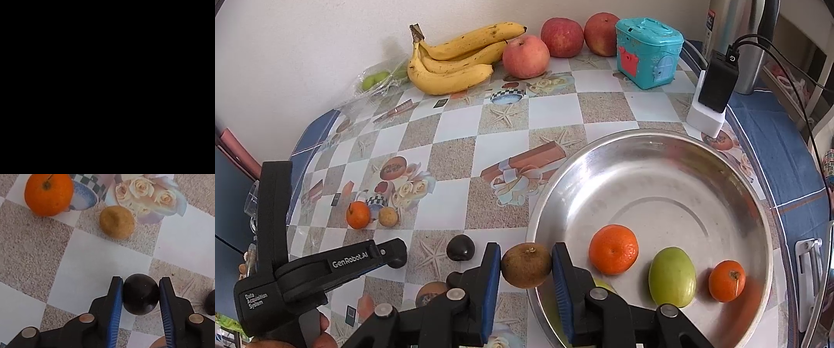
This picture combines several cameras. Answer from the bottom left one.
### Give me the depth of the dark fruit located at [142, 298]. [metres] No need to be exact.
0.12m

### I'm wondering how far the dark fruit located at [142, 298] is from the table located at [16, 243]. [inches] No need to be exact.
4in

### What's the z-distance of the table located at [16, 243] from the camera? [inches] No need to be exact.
5in

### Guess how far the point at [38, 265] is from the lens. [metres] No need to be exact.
0.14m

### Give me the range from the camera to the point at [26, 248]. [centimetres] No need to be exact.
14cm

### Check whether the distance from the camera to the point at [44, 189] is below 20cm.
Yes

